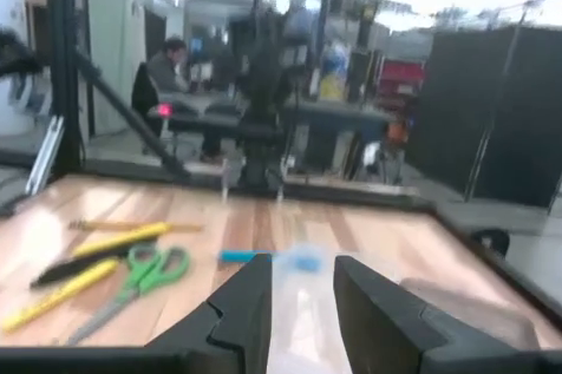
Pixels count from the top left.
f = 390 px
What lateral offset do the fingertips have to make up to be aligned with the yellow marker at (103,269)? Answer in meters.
Left: 0.193 meters

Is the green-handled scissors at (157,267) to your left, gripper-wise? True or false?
True

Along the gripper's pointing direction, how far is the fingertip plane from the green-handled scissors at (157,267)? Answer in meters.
~0.295 meters

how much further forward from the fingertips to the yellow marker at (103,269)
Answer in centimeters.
~27.3 centimeters

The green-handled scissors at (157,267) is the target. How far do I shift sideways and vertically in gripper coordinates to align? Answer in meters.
Left: 0.140 meters, down: 0.171 meters

